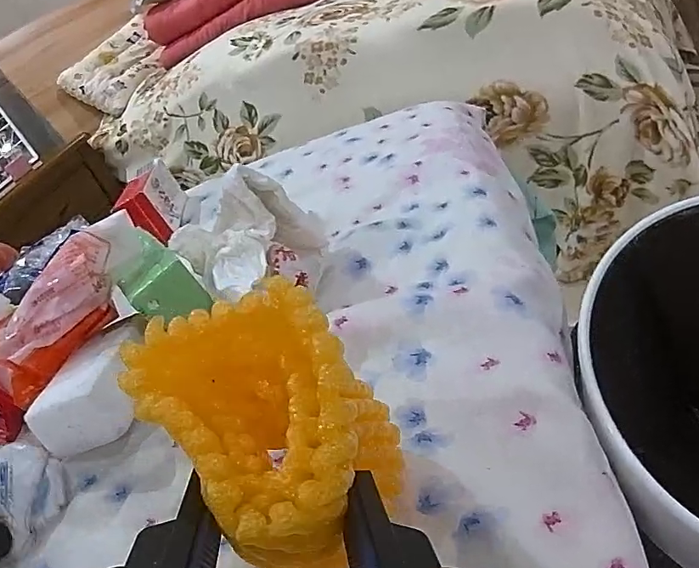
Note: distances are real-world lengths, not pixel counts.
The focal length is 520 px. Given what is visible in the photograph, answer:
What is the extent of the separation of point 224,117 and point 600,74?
0.809 metres

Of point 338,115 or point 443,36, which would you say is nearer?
point 443,36

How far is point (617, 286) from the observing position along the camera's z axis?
8.95 inches

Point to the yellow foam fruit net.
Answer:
(267, 437)

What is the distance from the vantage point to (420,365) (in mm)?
194

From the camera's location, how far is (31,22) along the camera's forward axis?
4.612ft

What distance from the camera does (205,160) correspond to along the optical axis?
122.6cm

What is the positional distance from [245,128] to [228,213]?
94.4 cm

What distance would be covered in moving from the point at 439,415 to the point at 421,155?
0.197m

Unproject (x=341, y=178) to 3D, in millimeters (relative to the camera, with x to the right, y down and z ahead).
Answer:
(-4, -71, 350)

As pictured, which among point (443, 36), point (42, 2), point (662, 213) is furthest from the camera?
point (42, 2)

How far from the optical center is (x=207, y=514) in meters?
0.099

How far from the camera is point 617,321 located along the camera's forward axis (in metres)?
0.225

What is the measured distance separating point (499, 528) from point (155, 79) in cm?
153.8

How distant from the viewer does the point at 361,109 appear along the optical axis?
946 mm

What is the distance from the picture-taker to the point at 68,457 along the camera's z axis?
21.4cm

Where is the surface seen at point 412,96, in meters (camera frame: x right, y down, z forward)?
(0.117, -0.330, 0.881)

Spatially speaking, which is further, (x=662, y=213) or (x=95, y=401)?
(x=662, y=213)

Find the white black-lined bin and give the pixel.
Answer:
[649,514]
